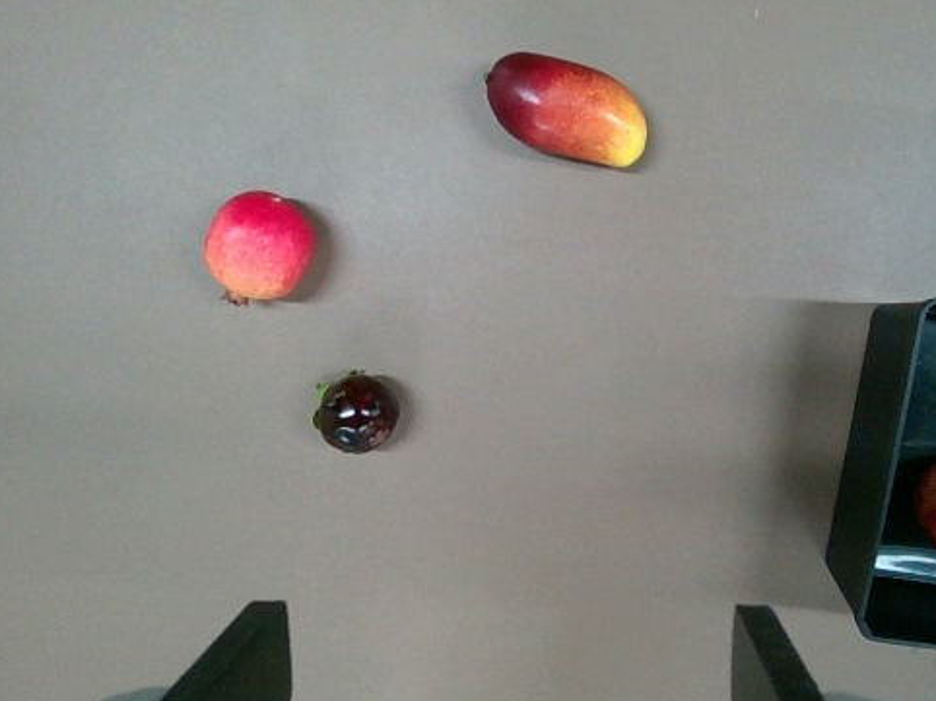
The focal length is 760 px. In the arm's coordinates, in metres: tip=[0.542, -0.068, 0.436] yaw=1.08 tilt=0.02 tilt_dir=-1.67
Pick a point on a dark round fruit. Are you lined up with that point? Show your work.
Dark round fruit: pixel (360, 410)
Going straight down, the gripper lands at: (557, 384)
Offset right in the image ≈ -0.145 m
Offset up in the image ≈ -0.011 m
Image right, in the arm's axes = (cos(yaw), sin(yaw)) = (cos(1.08), sin(1.08)) = (0.471, 0.882)
Image up, in the arm's axes = (-sin(yaw), cos(yaw)) = (-0.882, 0.471)
Move = offset right × image right + offset up × image up = -0.145 × (0.471, 0.882) + (-0.011) × (-0.882, 0.471) = (-0.059, -0.133) m
Goal = tip + move = (0.542, -0.068) + (-0.059, -0.133) = (0.483, -0.201) m
Distance to move = √((-0.059)² + (-0.133)²) = 0.145 m
Lined up (within 0.02 m)? 0.145 ≥ 0.02, so no
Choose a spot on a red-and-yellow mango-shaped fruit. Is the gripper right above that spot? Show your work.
Red-and-yellow mango-shaped fruit: pixel (562, 107)
Going straight down, the gripper lands at: (557, 384)
Offset right in the image ≈ 0.010 m
Offset up in the image ≈ 0.200 m
Image right, in the arm's axes = (cos(yaw), sin(yaw)) = (cos(1.08), sin(1.08)) = (0.471, 0.882)
Image up, in the arm's axes = (-sin(yaw), cos(yaw)) = (-0.882, 0.471)
Move = offset right × image right + offset up × image up = 0.010 × (0.471, 0.882) + 0.200 × (-0.882, 0.471) = (-0.172, 0.103) m
Goal = tip + move = (0.542, -0.068) + (-0.172, 0.103) = (0.370, 0.035) m
Distance to move = √((-0.172)² + 0.103²) = 0.200 m
Lined up (within 0.02 m)? 0.200 ≥ 0.02, so no
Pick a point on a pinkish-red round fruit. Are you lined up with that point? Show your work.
Pinkish-red round fruit: pixel (261, 235)
Going straight down, the gripper lands at: (557, 384)
Offset right in the image ≈ -0.202 m
Offset up in the image ≈ 0.118 m
Image right, in the arm's axes = (cos(yaw), sin(yaw)) = (cos(1.08), sin(1.08)) = (0.471, 0.882)
Image up, in the arm's axes = (-sin(yaw), cos(yaw)) = (-0.882, 0.471)
Move = offset right × image right + offset up × image up = -0.202 × (0.471, 0.882) + 0.118 × (-0.882, 0.471) = (-0.199, -0.123) m
Goal = tip + move = (0.542, -0.068) + (-0.199, -0.123) = (0.343, -0.191) m
Distance to move = √((-0.199)² + (-0.123)²) = 0.234 m
Lined up (within 0.02 m)? 0.234 ≥ 0.02, so no
